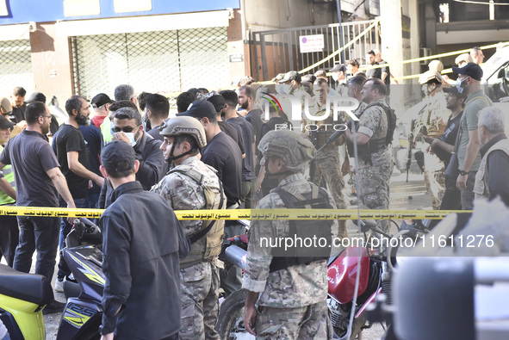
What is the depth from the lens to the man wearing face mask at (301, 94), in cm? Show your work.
Opposite edges: (285, 73), (309, 121)
Physical size across the line of sight: about 30.6 cm
Size in the image = sqrt((309 - 285)^2 + (121 - 73)^2) = 54 px
Focal length: about 650 px
Depth = focal length * physical size / size in the image = 650 * 30.6 / 54 = 368.3 cm
